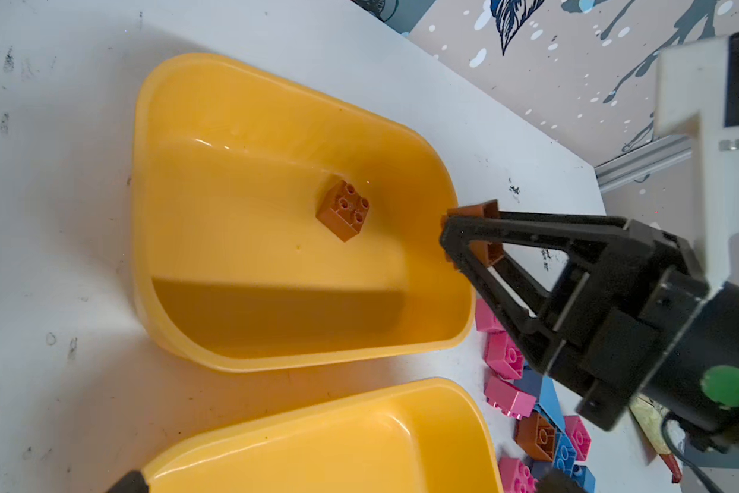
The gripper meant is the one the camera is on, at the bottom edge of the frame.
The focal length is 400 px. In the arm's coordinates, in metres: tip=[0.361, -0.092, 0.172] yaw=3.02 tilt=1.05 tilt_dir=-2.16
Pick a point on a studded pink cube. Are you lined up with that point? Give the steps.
Studded pink cube: at (504, 358)
Where the gripper would land if lowered vertically: (156, 468)
Error right in the image ≈ 0.302 m
Error up in the image ≈ 0.083 m
Image right, in the arm's axes = (cos(yaw), sin(yaw)) = (cos(3.02), sin(3.02)) = (-0.993, 0.121)
Image up, in the arm's axes = (-sin(yaw), cos(yaw)) = (-0.121, -0.993)
Move = error right * image right + error up * image up = 0.302 * (-0.993, 0.121) + 0.083 * (-0.121, -0.993) = (-0.310, -0.046) m
New position = tip + move = (0.361, -0.092) + (-0.310, -0.046) = (0.051, -0.138) m
Length of the move = sqrt((-0.310)^2 + (-0.046)^2) = 0.313 m
Lined up (within 0.02 m)? 0.313 >= 0.02, so no
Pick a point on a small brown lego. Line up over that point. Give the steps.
Small brown lego: at (341, 212)
Where the gripper would land if lowered vertically: (156, 468)
Error right in the image ≈ 0.099 m
Error up in the image ≈ 0.164 m
Image right, in the arm's axes = (cos(yaw), sin(yaw)) = (cos(3.02), sin(3.02)) = (-0.993, 0.121)
Image up, in the arm's axes = (-sin(yaw), cos(yaw)) = (-0.121, -0.993)
Move = error right * image right + error up * image up = 0.099 * (-0.993, 0.121) + 0.164 * (-0.121, -0.993) = (-0.118, -0.151) m
New position = tip + move = (0.361, -0.092) + (-0.118, -0.151) = (0.243, -0.243) m
Length of the move = sqrt((-0.118)^2 + (-0.151)^2) = 0.192 m
Lined up before the move (within 0.02 m)? 0.192 >= 0.02, so no
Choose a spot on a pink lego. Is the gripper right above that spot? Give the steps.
Pink lego: at (508, 398)
Where the gripper would land if lowered vertically: (156, 468)
Error right in the image ≈ 0.303 m
Error up in the image ≈ 0.050 m
Image right, in the arm's axes = (cos(yaw), sin(yaw)) = (cos(3.02), sin(3.02)) = (-0.993, 0.121)
Image up, in the arm's axes = (-sin(yaw), cos(yaw)) = (-0.121, -0.993)
Move = error right * image right + error up * image up = 0.303 * (-0.993, 0.121) + 0.050 * (-0.121, -0.993) = (-0.307, -0.013) m
New position = tip + move = (0.361, -0.092) + (-0.307, -0.013) = (0.054, -0.105) m
Length of the move = sqrt((-0.307)^2 + (-0.013)^2) = 0.307 m
Lined up (within 0.02 m)? 0.307 >= 0.02, so no
